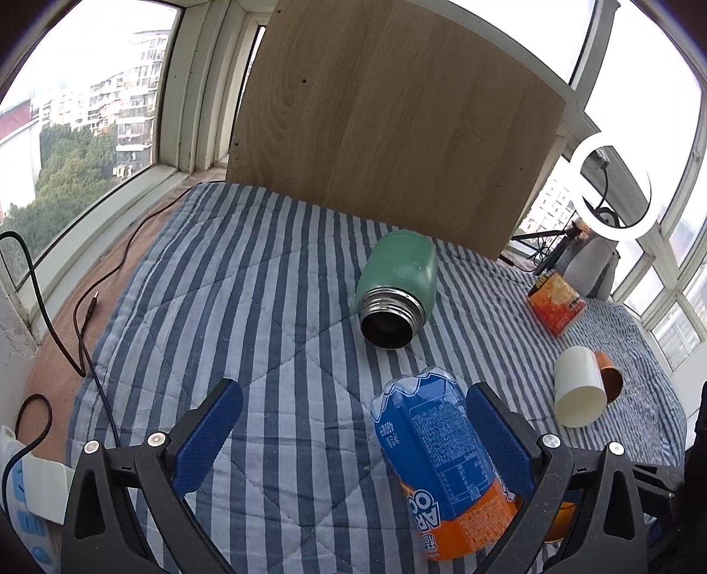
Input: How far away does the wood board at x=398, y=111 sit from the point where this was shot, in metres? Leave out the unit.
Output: 0.340
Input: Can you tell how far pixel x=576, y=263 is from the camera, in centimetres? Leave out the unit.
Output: 56.6
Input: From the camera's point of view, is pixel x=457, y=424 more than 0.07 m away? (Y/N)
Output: Y
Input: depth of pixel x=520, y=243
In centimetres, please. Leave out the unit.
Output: 59.9
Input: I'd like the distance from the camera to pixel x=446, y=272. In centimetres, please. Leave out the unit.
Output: 38.3
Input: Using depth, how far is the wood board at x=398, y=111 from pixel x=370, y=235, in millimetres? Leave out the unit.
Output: 207
